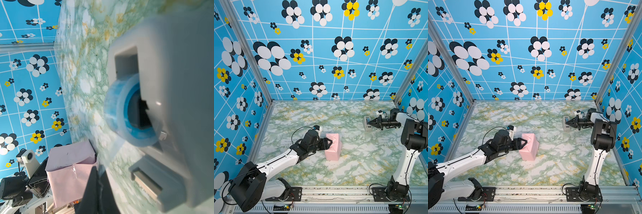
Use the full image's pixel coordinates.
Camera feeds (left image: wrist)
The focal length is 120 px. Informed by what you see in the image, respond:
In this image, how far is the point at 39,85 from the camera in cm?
80.3

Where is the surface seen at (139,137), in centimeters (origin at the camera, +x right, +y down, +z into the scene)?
(1.9, 1.7, 7.4)

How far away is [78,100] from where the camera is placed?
415 millimetres

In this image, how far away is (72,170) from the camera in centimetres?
31.5

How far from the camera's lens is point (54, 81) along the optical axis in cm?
84.6

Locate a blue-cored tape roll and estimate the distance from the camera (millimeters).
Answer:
(123,110), 68 millimeters

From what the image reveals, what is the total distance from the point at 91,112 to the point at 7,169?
88.7 cm

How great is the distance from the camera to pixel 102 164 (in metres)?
0.32

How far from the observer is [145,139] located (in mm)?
76

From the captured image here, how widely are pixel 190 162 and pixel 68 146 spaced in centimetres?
35.7

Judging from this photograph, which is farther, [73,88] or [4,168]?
[4,168]

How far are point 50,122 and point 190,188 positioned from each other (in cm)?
92.5

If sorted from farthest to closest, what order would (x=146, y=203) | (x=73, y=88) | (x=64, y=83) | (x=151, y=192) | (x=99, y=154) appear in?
(x=64, y=83)
(x=73, y=88)
(x=99, y=154)
(x=146, y=203)
(x=151, y=192)

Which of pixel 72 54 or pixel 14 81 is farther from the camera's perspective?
pixel 14 81

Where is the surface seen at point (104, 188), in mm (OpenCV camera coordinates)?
(-2, 43, 69)

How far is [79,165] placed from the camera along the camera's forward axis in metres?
0.32

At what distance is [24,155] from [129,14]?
44.3 centimetres

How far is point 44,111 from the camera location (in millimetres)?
838
